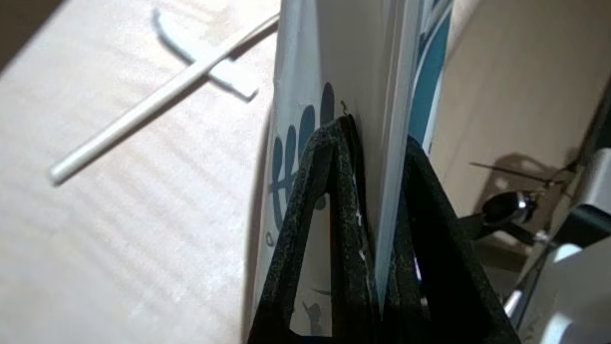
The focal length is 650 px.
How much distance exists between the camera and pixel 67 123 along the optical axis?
1.119 feet

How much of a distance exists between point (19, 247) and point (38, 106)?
0.250 ft

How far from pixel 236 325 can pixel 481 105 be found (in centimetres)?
96.2

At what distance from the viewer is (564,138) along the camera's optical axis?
3.942 ft

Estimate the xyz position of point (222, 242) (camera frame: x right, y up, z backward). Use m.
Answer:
(-0.042, -0.036, -0.333)

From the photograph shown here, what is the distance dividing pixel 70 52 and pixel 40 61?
0.016 m

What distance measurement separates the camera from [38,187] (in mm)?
327

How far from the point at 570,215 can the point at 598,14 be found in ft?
3.233

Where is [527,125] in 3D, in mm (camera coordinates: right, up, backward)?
(413, 86, -1195)

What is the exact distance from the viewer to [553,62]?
1.247m

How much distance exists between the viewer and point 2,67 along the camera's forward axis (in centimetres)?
34.6

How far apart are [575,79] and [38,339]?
1170mm

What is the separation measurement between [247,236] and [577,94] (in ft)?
3.501

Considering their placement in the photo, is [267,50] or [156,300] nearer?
[156,300]

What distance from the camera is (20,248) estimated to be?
1.033 feet

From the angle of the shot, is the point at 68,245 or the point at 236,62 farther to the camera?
the point at 236,62

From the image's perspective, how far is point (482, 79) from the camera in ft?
3.970

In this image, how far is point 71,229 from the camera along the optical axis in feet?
1.056

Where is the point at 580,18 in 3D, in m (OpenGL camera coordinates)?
(0.553, 0.308, -1.291)

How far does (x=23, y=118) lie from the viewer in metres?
0.338
